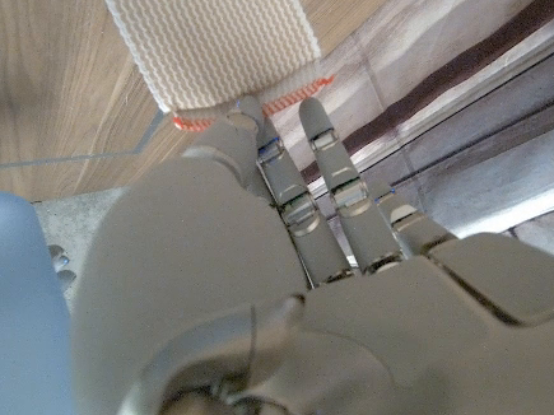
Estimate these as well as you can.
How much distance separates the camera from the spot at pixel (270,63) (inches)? I'd say 4.9 in.
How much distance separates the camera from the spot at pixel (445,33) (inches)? I'd say 16.0 in.
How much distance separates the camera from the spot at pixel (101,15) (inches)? I'd say 11.8 in.
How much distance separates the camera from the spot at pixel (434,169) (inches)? I'd say 17.1 in.
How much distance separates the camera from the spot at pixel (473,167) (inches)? I'd say 15.4 in.
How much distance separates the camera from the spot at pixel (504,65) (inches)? I'd say 14.0 in.
